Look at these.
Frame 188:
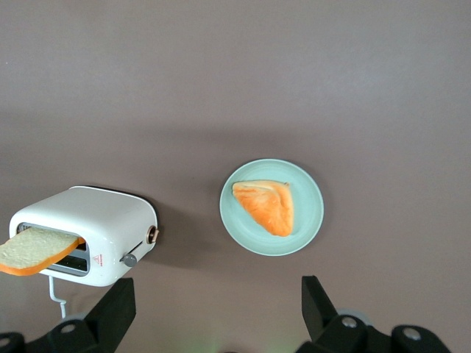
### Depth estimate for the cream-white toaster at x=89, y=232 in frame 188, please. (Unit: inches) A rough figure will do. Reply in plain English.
Looking through the camera, the cream-white toaster at x=89, y=232 in frame 188 is about 19 inches away.

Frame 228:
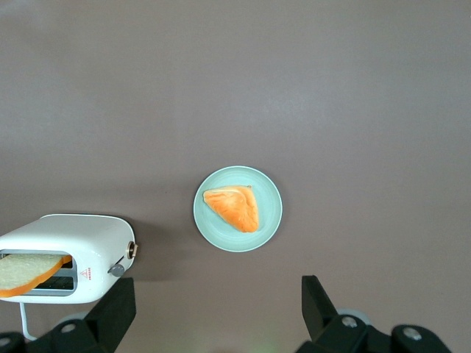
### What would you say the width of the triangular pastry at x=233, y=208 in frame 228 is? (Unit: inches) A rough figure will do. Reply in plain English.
A gripper closing on the triangular pastry at x=233, y=208 in frame 228 needs an opening of about 4 inches.

